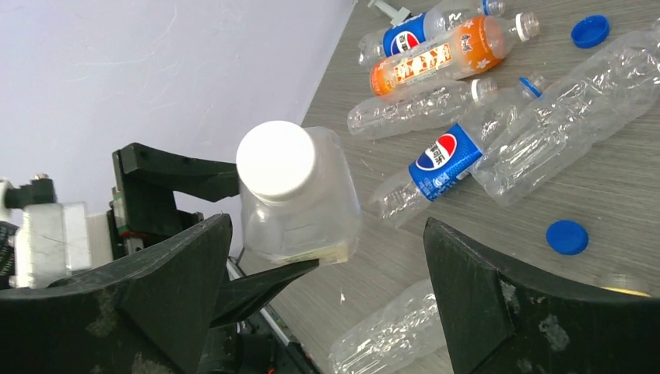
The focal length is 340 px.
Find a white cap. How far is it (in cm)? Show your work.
Position in the image: (275, 153)
Edges: (247, 188), (304, 130)
Size in pixels = √((304 − 247)² + (188 − 130)²) = 81 px
Physical size ≈ 3.9 cm
Depth = focal length × physical size ÷ size in pixels = 340 × 3.9 ÷ 81 = 16.4 cm
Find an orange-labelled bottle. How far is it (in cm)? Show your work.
Position in the image: (468, 48)
Edges: (445, 32), (465, 77)
Size in pixels = √((465 − 445)² + (77 − 32)²) = 49 px
Physical size ≈ 6.1 cm
Depth = focal length × physical size ÷ size in pixels = 340 × 6.1 ÷ 49 = 42.3 cm
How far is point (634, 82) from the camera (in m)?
0.270
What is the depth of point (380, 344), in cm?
36.3
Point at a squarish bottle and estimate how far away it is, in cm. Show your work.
Position in the image: (608, 91)
Edges: (555, 82), (596, 141)
Size in pixels = √((596 − 555)² + (141 − 82)²) = 72 px
Physical size ≈ 6.2 cm
Depth = focal length × physical size ÷ size in pixels = 340 × 6.2 ÷ 72 = 29.3 cm
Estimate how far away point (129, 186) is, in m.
0.222
